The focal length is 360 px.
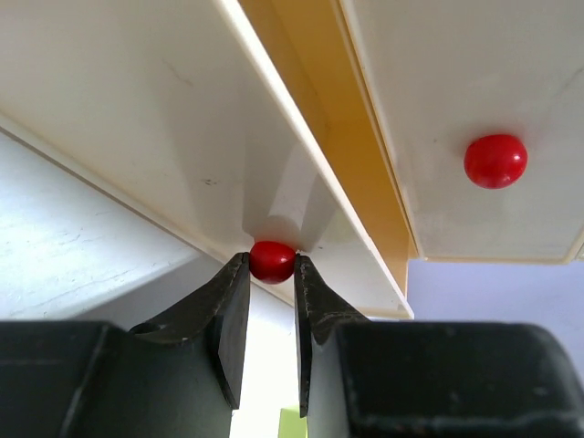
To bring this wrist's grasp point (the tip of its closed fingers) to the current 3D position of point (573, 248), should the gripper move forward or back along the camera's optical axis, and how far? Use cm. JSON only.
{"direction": "forward", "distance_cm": 3.7}

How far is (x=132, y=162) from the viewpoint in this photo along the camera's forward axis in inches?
3.94

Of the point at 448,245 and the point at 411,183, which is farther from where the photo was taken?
the point at 448,245

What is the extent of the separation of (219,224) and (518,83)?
0.339 ft

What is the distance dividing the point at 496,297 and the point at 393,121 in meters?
0.61

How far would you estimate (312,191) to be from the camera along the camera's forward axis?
0.10m

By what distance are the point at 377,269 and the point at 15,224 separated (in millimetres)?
121

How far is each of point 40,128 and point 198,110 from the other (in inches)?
1.99

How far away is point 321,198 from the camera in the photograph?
9.8 centimetres

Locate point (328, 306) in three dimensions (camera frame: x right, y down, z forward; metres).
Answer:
(0.011, 0.021, 0.090)

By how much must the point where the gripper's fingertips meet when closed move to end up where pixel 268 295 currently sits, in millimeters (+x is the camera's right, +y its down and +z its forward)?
(-5, 27, 67)

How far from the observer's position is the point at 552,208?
0.16m

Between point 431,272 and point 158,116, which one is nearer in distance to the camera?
point 158,116

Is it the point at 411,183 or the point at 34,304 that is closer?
the point at 34,304

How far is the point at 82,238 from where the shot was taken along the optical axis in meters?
0.11

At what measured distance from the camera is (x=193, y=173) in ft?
0.33

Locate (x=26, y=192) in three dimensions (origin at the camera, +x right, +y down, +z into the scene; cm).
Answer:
(-7.2, -0.8, 9.8)

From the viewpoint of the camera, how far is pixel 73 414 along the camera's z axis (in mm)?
35

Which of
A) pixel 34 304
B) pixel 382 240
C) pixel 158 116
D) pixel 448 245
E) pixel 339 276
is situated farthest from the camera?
pixel 382 240

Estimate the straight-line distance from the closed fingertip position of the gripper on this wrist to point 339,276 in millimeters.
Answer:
33

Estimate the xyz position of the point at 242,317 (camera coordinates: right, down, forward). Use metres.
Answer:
(-0.015, 0.033, 0.126)

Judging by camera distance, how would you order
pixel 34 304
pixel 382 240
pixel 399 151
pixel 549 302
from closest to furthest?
pixel 34 304, pixel 399 151, pixel 382 240, pixel 549 302

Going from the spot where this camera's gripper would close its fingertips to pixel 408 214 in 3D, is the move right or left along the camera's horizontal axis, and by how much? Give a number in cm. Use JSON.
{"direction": "right", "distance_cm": 6.8}

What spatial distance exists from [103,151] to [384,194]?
0.20 m

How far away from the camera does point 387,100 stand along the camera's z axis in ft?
0.37

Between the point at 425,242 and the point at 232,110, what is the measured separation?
168mm

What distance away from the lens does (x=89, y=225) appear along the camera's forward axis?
4.52 inches
